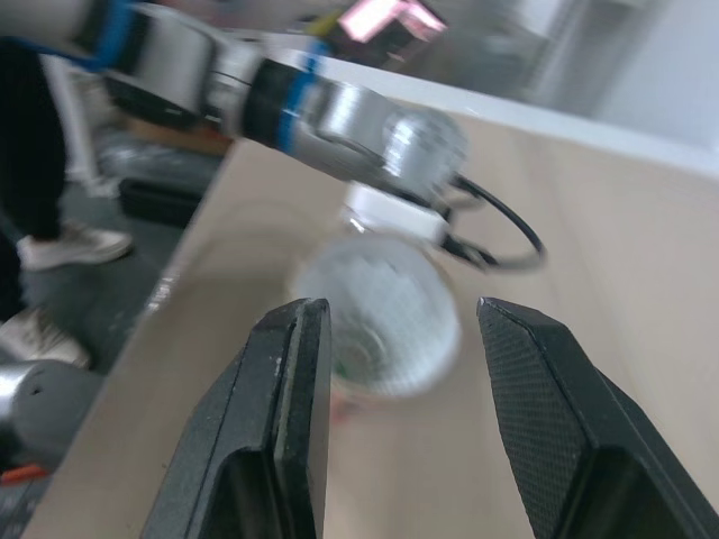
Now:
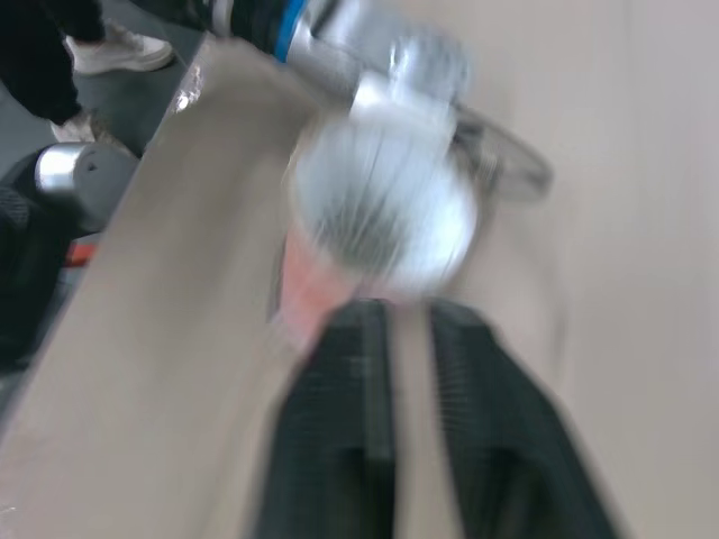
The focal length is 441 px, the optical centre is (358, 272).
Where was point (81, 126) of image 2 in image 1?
[25, 321]
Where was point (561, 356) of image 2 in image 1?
out of view
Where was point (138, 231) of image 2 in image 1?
[91, 509]
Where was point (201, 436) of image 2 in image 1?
out of view
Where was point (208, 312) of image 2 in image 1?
out of view
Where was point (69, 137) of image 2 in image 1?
[6, 335]
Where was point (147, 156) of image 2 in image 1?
[108, 404]
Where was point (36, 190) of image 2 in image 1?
out of view
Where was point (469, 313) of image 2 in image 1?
on the gripper
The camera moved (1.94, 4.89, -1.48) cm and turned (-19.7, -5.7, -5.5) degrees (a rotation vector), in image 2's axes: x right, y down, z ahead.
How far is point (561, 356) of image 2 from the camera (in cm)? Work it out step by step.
Same point in image 1: out of view, so can't triangulate
Depth by eye ≈ 28.3 cm
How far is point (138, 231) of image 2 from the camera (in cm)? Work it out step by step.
Same point in image 1: (91, 509)
Lens distortion: small
With the camera's turn undone = (91, 509) rotated by (19.7, 5.7, 5.5) degrees = (159, 312)
Shift in y = 312 - 231 = 81 px
Pixels from centre = 312 - 272 = 40 px
Depth = (focal length · move down - pixels from centre · move ahead) / shift = (441 · 4.89 - 40 · (-1.48)) / 81 = (2156.49 - (-59.2)) / 81 = 2215.69 / 81 = 27.4 cm
